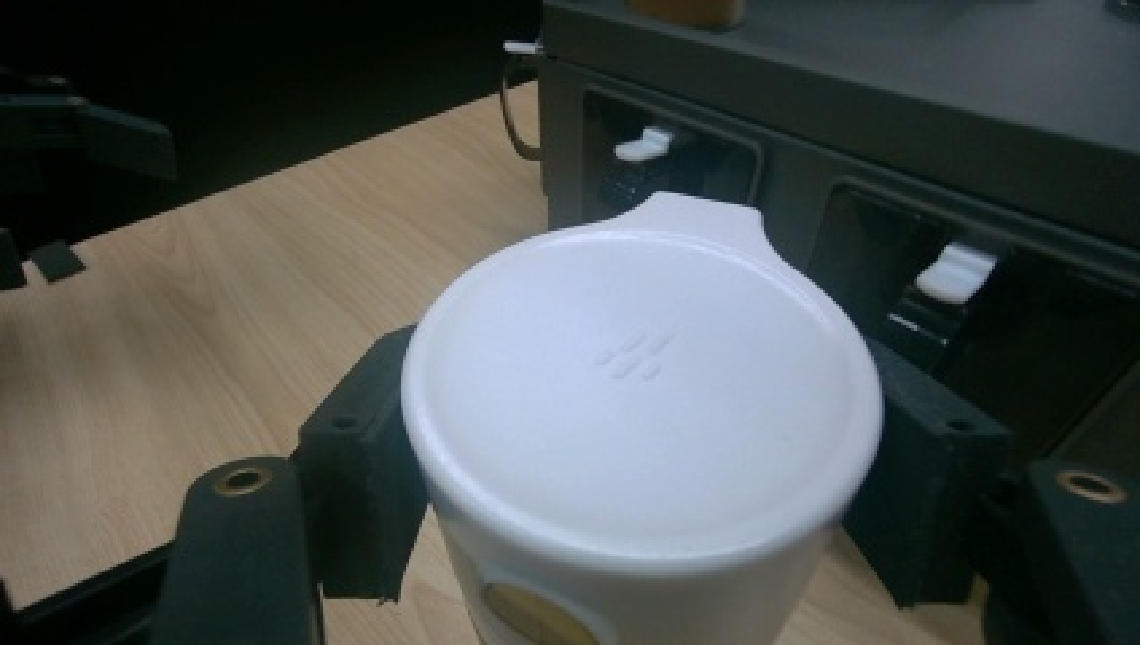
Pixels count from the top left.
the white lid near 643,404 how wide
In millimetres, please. 62 mm
